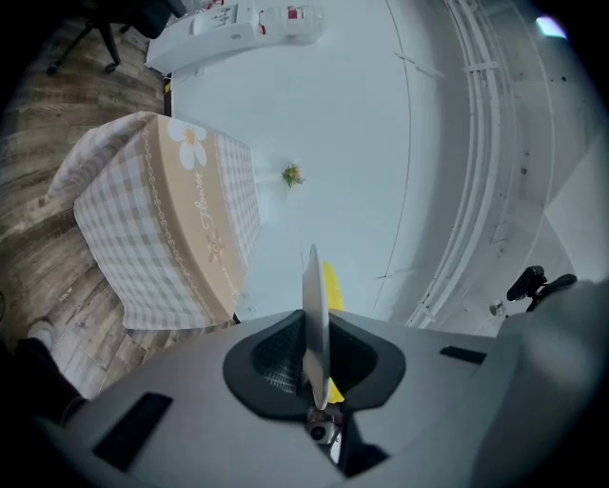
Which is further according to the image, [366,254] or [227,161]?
[366,254]

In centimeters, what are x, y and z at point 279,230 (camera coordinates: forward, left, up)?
(114.3, 21.1, 8.5)

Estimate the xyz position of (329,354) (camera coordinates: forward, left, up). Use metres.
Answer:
(0.080, -0.016, -0.075)

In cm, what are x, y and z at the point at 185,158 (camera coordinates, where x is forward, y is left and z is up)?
(26.4, 29.6, 20.2)

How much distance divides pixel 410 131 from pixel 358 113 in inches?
20.70

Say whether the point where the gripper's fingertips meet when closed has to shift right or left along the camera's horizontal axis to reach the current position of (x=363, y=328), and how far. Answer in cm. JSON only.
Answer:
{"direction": "right", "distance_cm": 2.5}

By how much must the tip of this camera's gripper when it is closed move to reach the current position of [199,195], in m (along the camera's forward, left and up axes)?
(0.227, 0.302, 0.178)

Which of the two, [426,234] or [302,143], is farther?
[426,234]

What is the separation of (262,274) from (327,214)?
2.707 ft

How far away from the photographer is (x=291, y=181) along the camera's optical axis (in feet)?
3.13

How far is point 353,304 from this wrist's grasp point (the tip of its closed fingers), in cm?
195.2

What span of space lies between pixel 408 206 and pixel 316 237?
98.3 cm

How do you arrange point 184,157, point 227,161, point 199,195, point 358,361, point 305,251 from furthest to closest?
point 305,251, point 227,161, point 199,195, point 184,157, point 358,361

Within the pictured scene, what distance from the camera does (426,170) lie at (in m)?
1.07

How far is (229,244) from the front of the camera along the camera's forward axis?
1.685 ft

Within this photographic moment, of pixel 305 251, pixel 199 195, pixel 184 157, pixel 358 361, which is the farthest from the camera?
pixel 305 251

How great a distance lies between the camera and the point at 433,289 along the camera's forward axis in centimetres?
162.9

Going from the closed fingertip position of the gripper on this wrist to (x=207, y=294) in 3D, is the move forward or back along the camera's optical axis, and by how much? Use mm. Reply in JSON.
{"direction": "forward", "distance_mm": 261}

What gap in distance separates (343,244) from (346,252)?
102mm

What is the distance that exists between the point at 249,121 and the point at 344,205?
3.058 ft

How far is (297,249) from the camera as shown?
1250mm

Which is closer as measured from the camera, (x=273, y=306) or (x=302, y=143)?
(x=302, y=143)

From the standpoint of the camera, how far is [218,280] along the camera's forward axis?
1.321ft

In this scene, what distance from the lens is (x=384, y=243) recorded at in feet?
4.47

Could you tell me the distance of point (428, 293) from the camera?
5.614ft

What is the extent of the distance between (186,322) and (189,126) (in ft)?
2.11

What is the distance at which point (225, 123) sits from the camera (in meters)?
0.74
